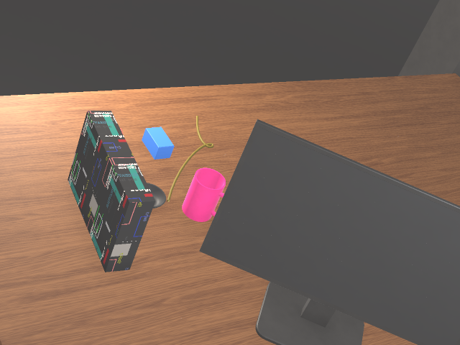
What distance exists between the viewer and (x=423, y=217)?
1.52 meters

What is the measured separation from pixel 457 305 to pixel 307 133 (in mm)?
794

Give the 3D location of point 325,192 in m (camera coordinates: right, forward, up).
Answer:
(0.174, 1.544, -0.037)

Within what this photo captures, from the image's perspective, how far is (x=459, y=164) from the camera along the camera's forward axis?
243.1 cm

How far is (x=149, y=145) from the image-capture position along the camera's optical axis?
2.00 meters

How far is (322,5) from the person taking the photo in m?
4.76

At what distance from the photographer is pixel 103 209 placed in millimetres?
1665

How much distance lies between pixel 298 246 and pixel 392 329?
0.866 ft

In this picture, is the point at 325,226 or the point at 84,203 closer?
the point at 325,226

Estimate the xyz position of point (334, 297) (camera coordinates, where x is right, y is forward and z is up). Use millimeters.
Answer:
(206, 1678, -246)

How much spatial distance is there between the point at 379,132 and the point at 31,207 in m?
1.09

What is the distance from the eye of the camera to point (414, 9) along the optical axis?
5143mm

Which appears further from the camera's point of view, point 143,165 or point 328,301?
point 143,165

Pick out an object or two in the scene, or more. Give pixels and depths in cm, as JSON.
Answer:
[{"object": "monitor", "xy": [338, 246], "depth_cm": 160.6}]

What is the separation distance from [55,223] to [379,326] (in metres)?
0.68

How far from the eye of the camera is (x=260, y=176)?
1.56 meters

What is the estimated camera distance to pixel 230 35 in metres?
4.15

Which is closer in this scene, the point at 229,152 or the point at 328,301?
the point at 328,301
